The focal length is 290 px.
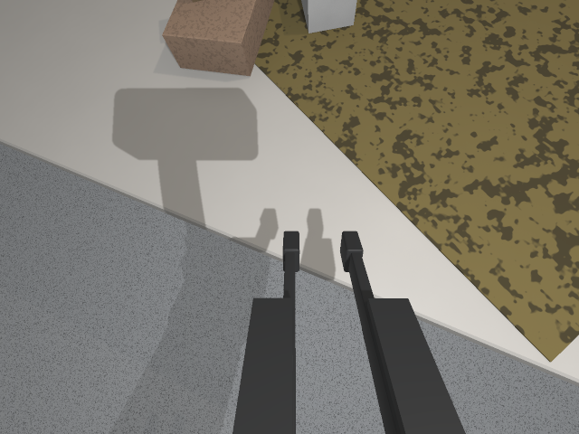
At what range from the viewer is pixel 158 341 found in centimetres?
86.5

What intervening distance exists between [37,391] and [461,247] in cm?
119.2

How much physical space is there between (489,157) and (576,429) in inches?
37.28

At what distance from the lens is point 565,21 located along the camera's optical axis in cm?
26.3

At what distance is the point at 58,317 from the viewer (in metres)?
0.911

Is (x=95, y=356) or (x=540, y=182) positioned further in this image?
(x=95, y=356)

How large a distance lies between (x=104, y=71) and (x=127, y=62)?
0.024 m

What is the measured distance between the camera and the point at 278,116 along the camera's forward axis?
0.259m

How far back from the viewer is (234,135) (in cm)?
25.7

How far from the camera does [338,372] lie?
802mm

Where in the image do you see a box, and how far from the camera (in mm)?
(217, 33), 242 mm

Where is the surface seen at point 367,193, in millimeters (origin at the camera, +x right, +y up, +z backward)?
(63, 19, -230)

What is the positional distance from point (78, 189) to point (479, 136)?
1.233 meters

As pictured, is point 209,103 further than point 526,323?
Yes

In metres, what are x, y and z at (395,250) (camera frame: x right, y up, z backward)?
(0.080, -0.025, -0.215)

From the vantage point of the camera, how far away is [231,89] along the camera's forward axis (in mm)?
272

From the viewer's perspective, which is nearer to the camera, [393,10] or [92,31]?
[393,10]

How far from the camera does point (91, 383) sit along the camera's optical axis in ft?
2.771
